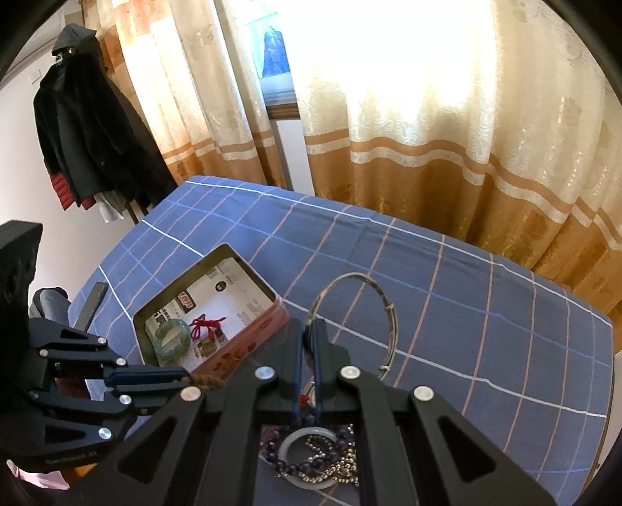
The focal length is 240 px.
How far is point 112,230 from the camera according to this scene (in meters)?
1.13

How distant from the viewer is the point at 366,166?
2.009 ft

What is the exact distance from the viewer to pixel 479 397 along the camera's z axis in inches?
7.16

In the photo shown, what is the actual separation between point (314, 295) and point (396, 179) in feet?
1.62

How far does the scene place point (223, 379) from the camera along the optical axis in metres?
0.26

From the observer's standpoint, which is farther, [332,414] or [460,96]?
[460,96]

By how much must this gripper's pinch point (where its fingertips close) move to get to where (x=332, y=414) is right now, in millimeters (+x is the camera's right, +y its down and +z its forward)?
(8, 12, -63)

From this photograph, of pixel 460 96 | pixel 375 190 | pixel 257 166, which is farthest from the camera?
pixel 257 166

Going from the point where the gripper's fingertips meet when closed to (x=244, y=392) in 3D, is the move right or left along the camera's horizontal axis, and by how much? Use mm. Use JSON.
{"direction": "left", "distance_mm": 21}

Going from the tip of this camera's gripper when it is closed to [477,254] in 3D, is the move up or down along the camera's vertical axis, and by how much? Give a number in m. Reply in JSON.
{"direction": "up", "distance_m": 0.054}

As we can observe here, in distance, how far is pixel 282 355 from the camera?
9.0 cm

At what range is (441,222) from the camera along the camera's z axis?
68.3cm

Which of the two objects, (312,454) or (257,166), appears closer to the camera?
(312,454)

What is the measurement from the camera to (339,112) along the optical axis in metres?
0.60

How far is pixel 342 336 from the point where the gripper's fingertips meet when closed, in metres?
0.16

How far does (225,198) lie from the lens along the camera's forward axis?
1.669 ft

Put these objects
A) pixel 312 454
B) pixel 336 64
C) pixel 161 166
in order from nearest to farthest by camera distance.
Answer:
pixel 312 454, pixel 336 64, pixel 161 166

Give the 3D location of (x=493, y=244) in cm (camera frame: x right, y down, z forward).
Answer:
(58.6, -6.5, 56.1)

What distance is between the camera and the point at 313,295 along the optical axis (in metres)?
0.32

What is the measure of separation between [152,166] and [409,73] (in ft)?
3.73

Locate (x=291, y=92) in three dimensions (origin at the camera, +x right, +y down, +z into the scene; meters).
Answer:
(-0.048, -0.644, 0.717)

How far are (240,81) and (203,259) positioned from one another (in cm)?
66.2

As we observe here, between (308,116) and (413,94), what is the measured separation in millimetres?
311

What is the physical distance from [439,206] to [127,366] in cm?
80.9

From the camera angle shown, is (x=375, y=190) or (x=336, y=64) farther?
(x=375, y=190)

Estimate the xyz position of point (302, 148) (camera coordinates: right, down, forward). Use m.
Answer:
(-0.007, -0.450, 0.837)

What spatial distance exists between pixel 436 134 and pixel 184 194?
720 millimetres
